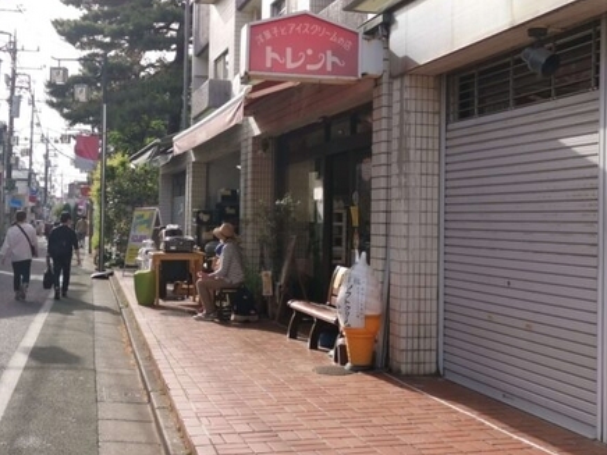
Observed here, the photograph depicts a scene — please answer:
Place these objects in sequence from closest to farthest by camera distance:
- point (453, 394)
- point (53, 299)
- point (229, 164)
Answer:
point (453, 394)
point (53, 299)
point (229, 164)

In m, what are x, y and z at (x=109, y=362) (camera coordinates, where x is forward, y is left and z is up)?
(9.54, 2.22, -1.54)

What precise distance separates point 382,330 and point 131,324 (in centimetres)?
521

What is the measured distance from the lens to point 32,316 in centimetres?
1307

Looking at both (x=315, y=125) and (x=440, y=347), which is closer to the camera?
(x=440, y=347)

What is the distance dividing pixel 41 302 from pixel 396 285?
920cm

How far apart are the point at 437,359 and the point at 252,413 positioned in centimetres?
231

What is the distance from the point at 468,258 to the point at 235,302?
5242 millimetres

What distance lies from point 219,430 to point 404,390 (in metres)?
2.09

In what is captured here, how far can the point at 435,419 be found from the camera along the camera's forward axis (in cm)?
647

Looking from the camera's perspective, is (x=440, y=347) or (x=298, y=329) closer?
(x=440, y=347)

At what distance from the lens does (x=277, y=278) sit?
1257 cm

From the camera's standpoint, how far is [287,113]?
38.4 feet

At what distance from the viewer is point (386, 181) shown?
817 centimetres

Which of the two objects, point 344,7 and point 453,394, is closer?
point 453,394

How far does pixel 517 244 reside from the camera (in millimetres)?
6886

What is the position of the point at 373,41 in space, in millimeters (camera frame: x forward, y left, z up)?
(8322, -690, 1841)

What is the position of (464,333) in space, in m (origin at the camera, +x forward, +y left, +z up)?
(7.69, -1.43, -0.94)

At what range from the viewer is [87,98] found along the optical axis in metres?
33.3

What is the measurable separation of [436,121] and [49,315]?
26.1 ft

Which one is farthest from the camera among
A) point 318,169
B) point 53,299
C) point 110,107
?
point 110,107

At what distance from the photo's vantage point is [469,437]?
6.01 metres

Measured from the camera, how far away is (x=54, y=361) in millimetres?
9244
